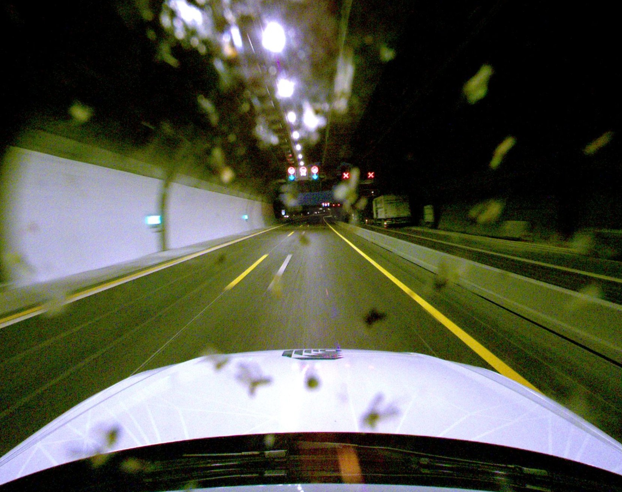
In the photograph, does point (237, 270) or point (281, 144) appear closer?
point (237, 270)

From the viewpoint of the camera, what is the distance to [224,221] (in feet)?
85.6

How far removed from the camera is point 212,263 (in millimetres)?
11582

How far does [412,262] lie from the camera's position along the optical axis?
1096 centimetres

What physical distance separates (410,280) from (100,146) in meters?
9.06

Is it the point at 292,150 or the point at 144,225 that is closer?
the point at 144,225

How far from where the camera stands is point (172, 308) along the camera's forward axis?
6.16 metres

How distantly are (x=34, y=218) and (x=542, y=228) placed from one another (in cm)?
1865

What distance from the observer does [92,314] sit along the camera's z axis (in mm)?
5811

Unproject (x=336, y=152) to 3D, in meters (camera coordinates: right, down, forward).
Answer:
(1.96, -7.39, 28.58)

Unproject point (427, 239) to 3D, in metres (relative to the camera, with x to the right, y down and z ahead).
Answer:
(6.25, -0.38, 19.75)

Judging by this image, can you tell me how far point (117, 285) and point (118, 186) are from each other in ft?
16.5

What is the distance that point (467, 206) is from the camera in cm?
2466

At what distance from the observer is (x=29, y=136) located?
7.56 m

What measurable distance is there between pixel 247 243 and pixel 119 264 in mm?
8775

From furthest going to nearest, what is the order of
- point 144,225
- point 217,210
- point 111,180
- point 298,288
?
point 217,210 > point 144,225 > point 111,180 > point 298,288

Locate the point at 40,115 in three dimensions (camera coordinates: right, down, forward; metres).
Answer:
(-5.92, -2.81, 7.62)

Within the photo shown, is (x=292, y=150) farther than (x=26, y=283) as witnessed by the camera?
Yes

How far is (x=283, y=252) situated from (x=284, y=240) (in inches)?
270

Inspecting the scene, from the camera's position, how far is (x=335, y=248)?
15876 mm

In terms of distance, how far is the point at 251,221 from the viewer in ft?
121

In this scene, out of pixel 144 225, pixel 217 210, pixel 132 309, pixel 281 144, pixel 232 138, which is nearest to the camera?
pixel 132 309

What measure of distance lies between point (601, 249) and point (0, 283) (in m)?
15.5
